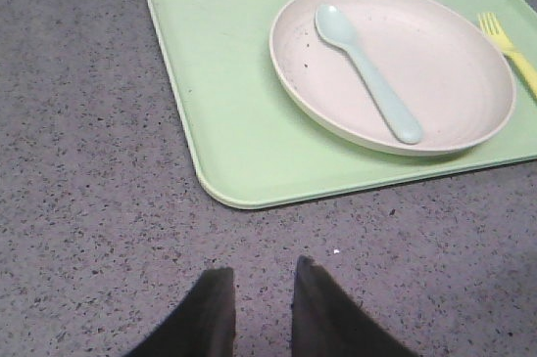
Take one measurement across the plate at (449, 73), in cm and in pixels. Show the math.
Actual size ≈ 19.4 cm
Edge pixels: (271, 30), (513, 110)
Size in the image = √((513 - 271)² + (110 - 30)²) = 255 px
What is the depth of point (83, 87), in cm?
35.6
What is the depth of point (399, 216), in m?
0.327
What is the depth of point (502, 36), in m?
0.464
